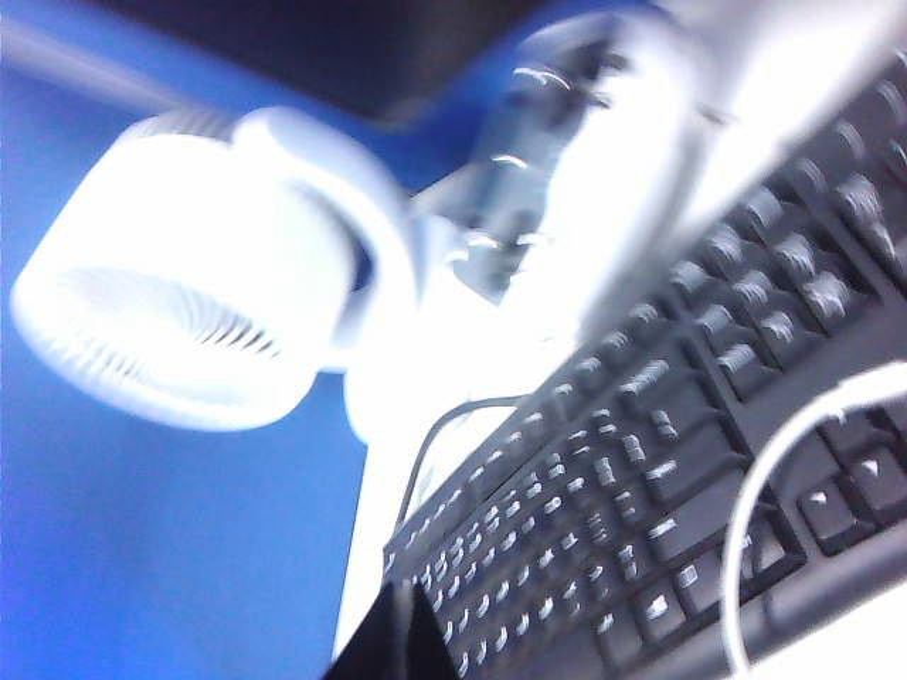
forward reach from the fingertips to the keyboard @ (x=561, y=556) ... 139 mm
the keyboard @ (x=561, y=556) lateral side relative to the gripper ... right
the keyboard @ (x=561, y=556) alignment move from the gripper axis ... right 52 mm; down 158 mm
